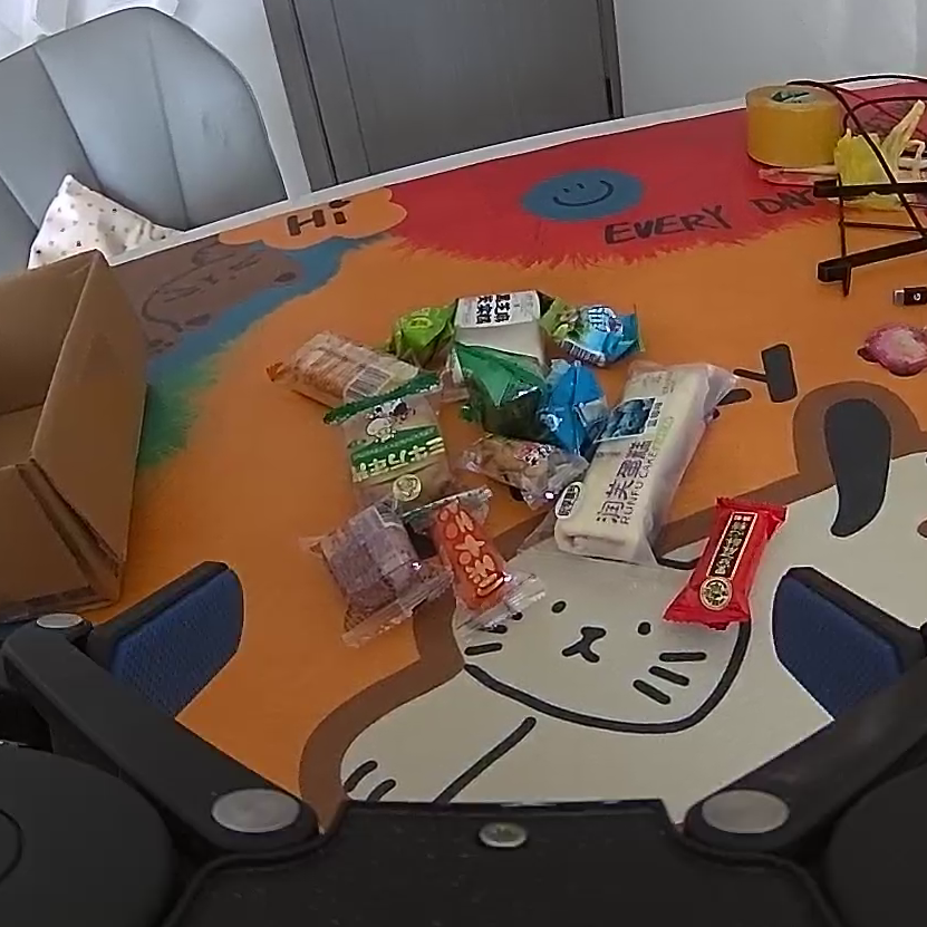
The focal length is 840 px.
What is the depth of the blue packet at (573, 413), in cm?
38.6
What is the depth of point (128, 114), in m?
0.989
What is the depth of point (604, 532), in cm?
32.7
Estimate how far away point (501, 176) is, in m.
0.664
